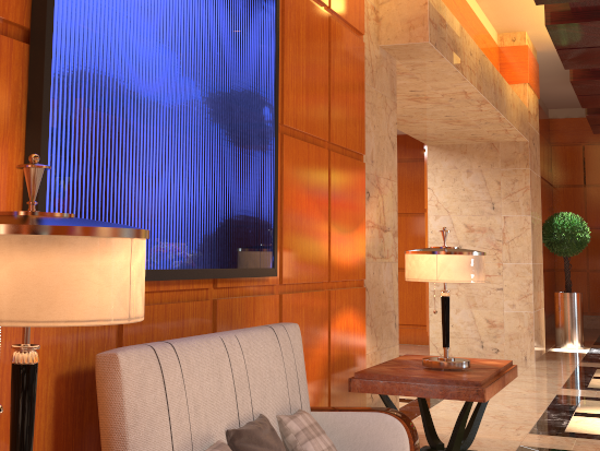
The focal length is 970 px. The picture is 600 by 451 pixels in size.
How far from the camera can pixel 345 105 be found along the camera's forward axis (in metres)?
5.94

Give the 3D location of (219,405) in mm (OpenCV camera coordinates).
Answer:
(-280, 616, 3404)

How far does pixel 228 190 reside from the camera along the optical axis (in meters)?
4.10

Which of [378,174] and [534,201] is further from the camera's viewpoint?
[534,201]

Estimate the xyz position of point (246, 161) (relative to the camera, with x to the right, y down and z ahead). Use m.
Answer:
(-0.24, -0.28, 4.28)

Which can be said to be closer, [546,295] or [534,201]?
[534,201]

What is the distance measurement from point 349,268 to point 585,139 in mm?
14216

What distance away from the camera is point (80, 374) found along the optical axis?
3.10 meters

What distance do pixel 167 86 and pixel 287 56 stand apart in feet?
4.97

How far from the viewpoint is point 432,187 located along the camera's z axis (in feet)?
42.7

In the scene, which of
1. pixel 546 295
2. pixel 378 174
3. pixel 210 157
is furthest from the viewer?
pixel 546 295

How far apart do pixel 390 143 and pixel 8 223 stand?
225 inches

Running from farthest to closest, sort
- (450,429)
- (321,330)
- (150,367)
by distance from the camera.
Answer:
(450,429) → (321,330) → (150,367)

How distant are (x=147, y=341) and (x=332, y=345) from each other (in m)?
2.25

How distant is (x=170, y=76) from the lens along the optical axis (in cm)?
357

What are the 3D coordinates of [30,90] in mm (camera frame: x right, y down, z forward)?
(-799, -397, 2789)

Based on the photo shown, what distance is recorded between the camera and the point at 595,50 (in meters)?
9.67

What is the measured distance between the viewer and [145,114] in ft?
11.1

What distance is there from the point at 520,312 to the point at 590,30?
4.75 meters

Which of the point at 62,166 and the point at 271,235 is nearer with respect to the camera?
the point at 62,166

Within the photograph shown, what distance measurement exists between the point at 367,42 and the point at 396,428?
3199 millimetres

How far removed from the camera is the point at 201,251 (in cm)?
384

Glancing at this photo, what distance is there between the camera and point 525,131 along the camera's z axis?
12.3 meters
